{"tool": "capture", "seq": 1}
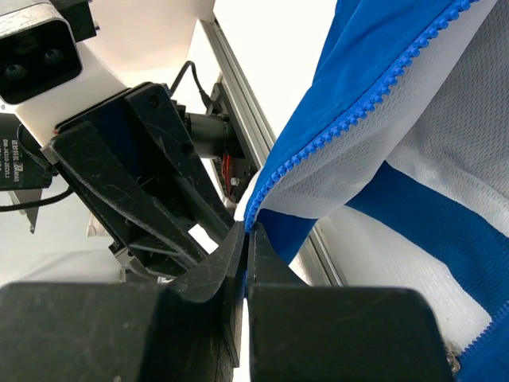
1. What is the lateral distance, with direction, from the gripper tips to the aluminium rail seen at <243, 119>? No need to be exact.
Roughly 2 centimeters left.
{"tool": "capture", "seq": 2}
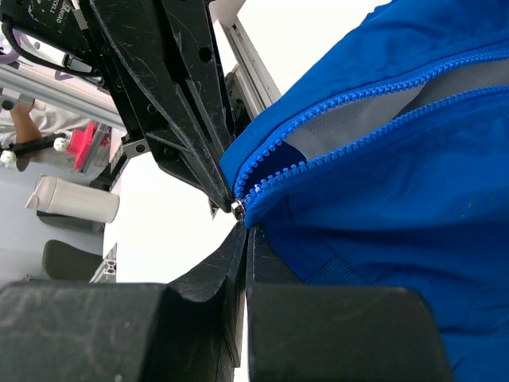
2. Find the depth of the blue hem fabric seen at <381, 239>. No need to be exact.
About 17 centimeters from the camera.
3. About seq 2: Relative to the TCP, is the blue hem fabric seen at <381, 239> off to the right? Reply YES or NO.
YES.
